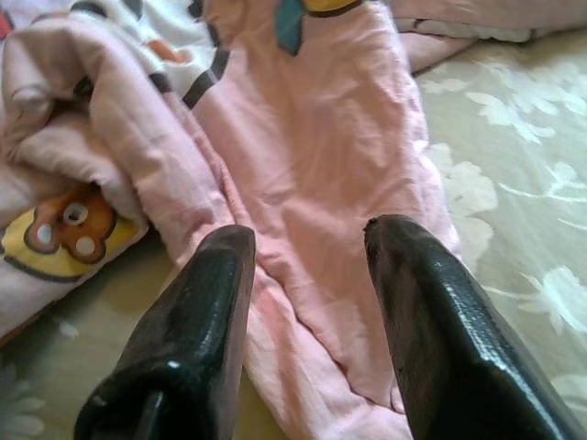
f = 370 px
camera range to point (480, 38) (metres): 0.31
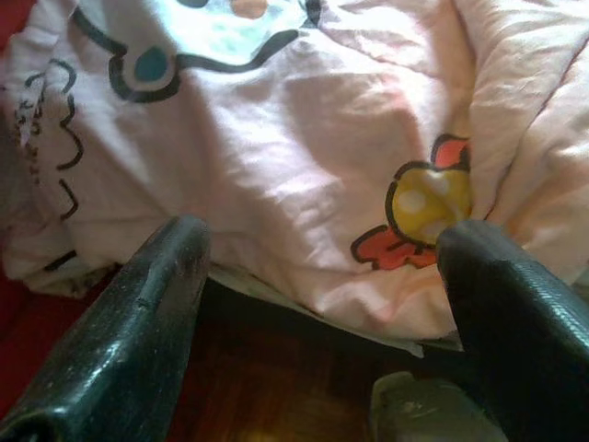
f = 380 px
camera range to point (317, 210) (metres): 0.21
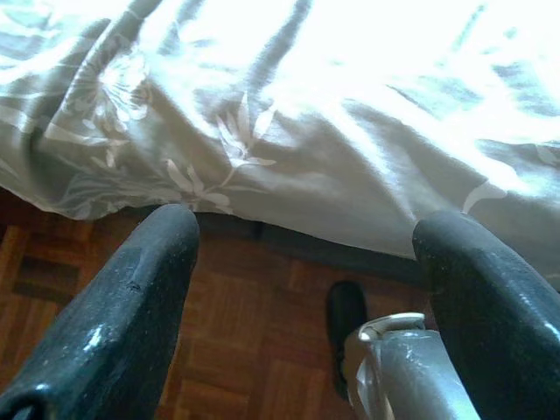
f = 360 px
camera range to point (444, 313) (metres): 0.09
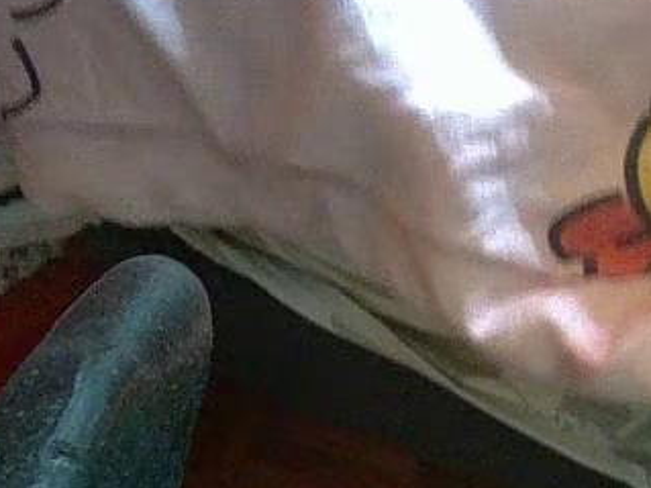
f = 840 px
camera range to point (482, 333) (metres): 0.24
